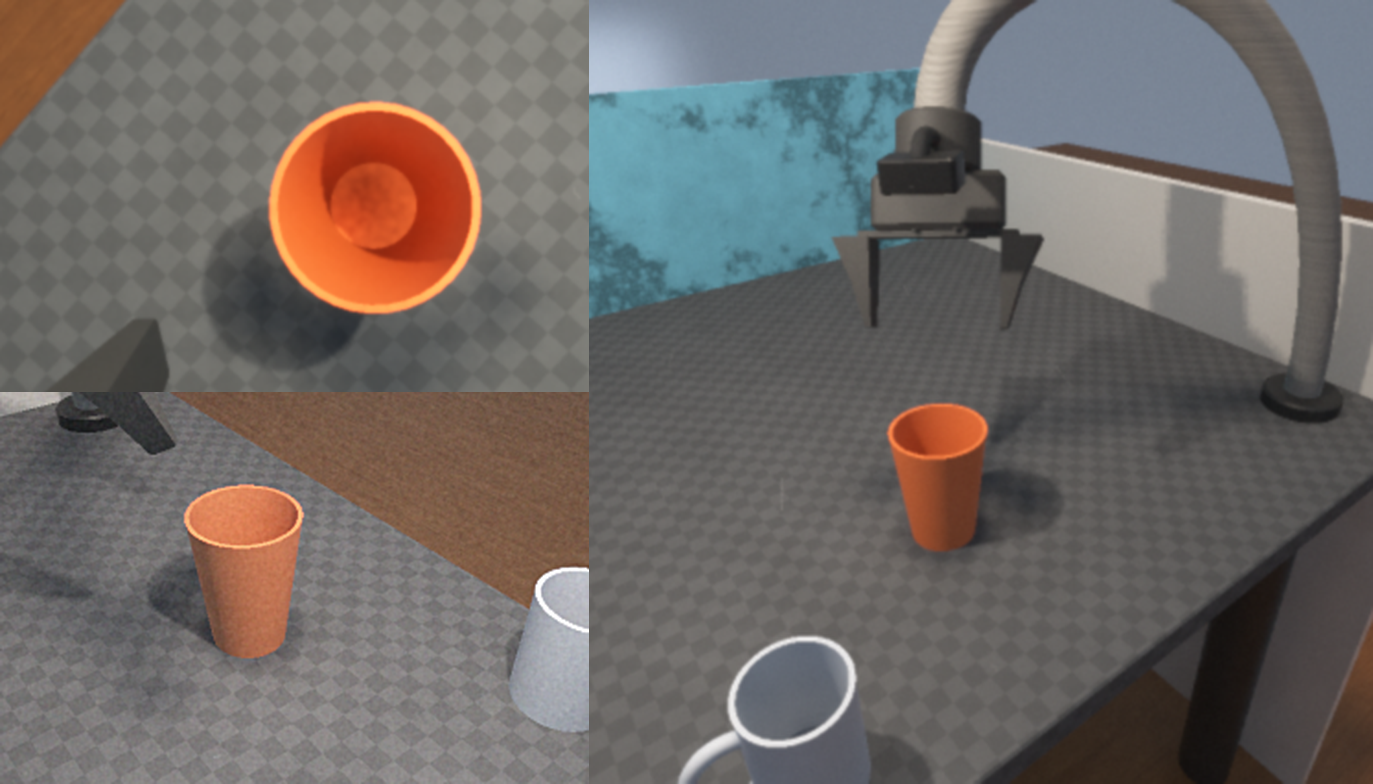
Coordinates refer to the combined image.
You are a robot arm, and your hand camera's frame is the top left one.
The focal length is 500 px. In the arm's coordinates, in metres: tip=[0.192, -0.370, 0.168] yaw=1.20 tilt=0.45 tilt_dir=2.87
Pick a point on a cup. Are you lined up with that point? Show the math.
Cup: at (375, 208)
Spot straight below the gripper: (381, 261)
Gap right in the image ≈ -0.001 m
Gap up in the image ≈ 0.028 m
Image right, in the arm's axes = (cos(yaw), sin(yaw)) = (cos(1.20), sin(1.20)) = (0.362, 0.932)
Image up, in the arm's axes = (-sin(yaw), cos(yaw)) = (-0.932, 0.362)
Move = gap right * image right + gap up * image up = -0.001 * (0.362, 0.932) + 0.028 * (-0.932, 0.362) = (-0.026, 0.009) m
Goal = tip + move = (0.192, -0.370) + (-0.026, 0.009) = (0.166, -0.361) m
Length of the move = sqrt((-0.026)^2 + 0.009^2) = 0.028 m
Lined up (within 0.02 m)? 0.028 >= 0.02, so no
